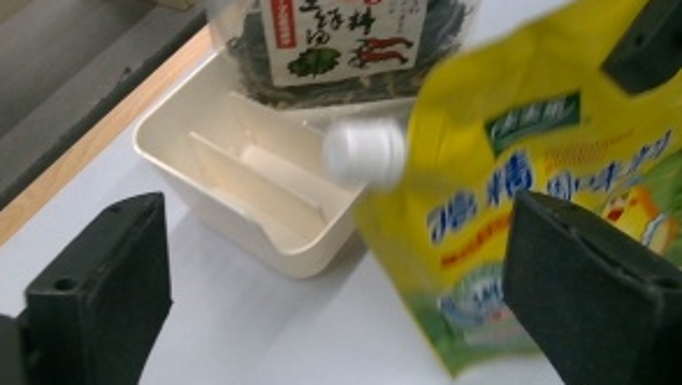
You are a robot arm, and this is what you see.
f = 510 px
Of the two, the white cap at 365,147 and pixel 578,302, the farther is the white cap at 365,147.
The image puts pixel 82,189 at a depth of 42.4 centimetres.
Out of pixel 393,300 and pixel 476,284, the one further from the camera is pixel 393,300.
From the white cap at 365,147 to pixel 476,284 it is 9.2 centimetres.
Depth comparison of pixel 240,247 and pixel 604,1: the farther is pixel 240,247.
The distance between the lens and pixel 8,124 is 145.3 centimetres.
